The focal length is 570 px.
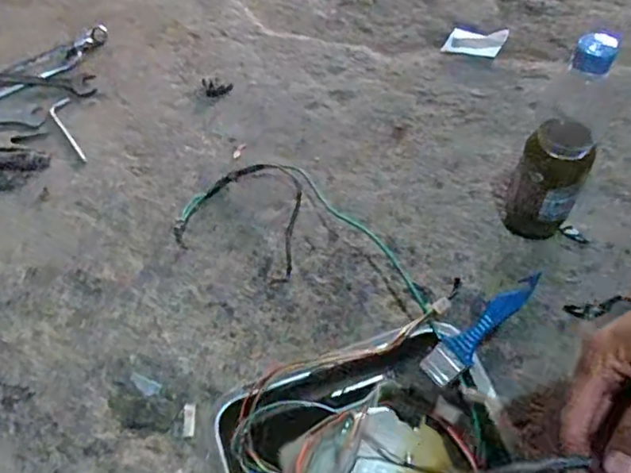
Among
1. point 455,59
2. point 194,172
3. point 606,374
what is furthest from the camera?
point 455,59

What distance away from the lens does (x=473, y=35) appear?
0.83 m

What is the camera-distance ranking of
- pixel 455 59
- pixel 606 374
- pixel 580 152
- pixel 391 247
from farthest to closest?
pixel 455 59 > pixel 391 247 > pixel 580 152 > pixel 606 374

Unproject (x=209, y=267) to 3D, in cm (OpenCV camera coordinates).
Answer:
(-12.3, 3.6, 65.4)

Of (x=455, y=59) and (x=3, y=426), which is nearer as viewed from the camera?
(x=3, y=426)

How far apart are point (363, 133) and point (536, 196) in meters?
0.25

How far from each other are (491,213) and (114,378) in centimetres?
46.3

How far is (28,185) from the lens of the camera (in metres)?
0.72

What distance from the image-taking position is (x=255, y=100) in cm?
78.7

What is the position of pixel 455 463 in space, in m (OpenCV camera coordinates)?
(0.131, 0.214, 0.533)

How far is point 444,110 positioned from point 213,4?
41.3 centimetres

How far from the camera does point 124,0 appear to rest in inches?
35.45

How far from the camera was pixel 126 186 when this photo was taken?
721 millimetres

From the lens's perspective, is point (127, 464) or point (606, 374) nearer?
point (606, 374)

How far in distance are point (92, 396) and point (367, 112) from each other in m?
0.49

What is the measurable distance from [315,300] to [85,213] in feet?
1.01

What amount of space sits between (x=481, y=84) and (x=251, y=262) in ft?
1.34

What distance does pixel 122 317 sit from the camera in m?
0.62

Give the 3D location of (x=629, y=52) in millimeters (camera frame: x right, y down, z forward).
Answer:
(445, -261, 804)

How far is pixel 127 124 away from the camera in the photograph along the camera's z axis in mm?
774

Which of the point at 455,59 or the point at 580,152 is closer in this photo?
the point at 580,152

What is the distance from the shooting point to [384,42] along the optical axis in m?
0.85

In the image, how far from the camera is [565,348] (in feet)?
1.91
